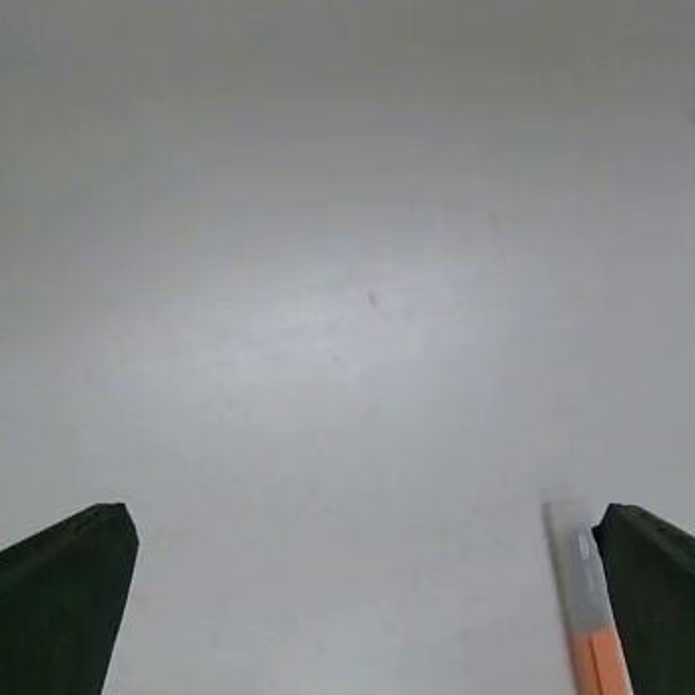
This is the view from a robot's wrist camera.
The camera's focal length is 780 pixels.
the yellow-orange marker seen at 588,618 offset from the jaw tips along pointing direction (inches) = 4.2
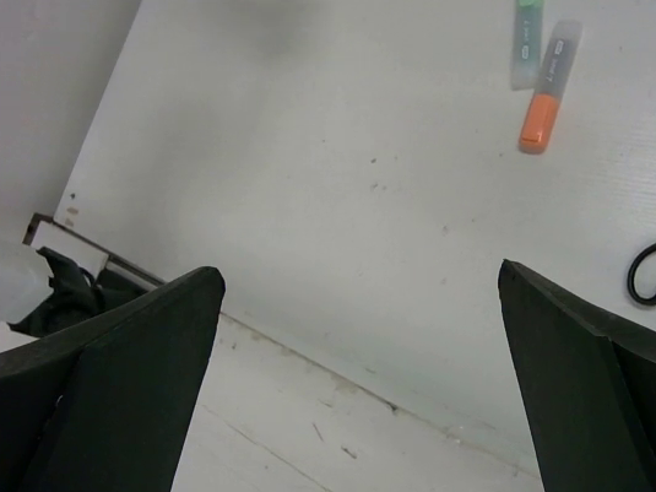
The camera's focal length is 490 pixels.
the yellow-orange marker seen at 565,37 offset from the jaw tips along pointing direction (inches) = 12.1
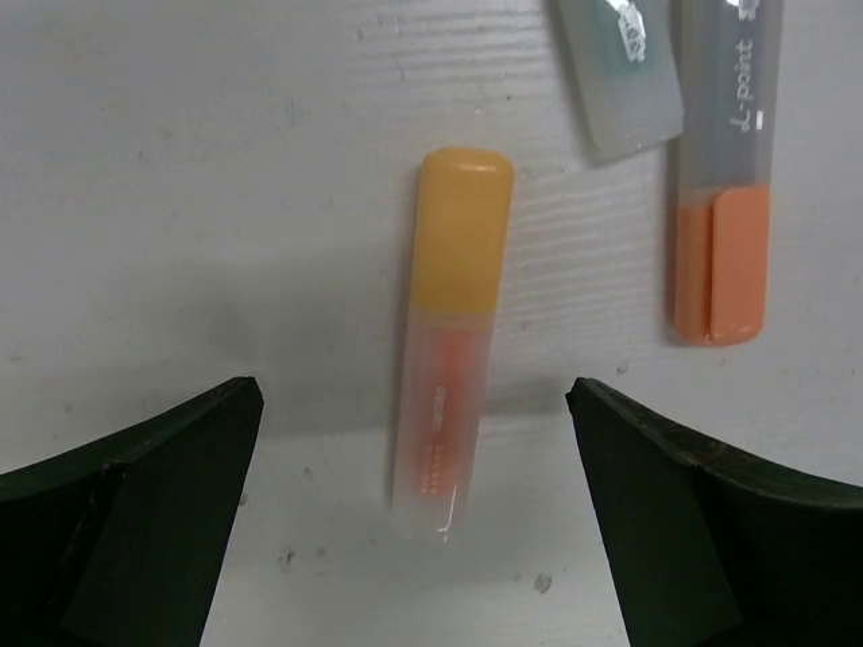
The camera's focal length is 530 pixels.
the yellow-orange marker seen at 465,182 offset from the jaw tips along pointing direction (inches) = 1.2
